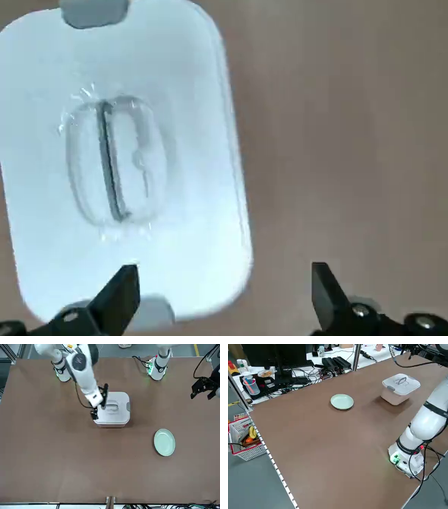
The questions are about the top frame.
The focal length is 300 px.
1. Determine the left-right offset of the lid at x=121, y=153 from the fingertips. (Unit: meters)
Left 0.110m
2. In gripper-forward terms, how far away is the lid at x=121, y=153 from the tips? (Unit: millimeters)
Approx. 134mm
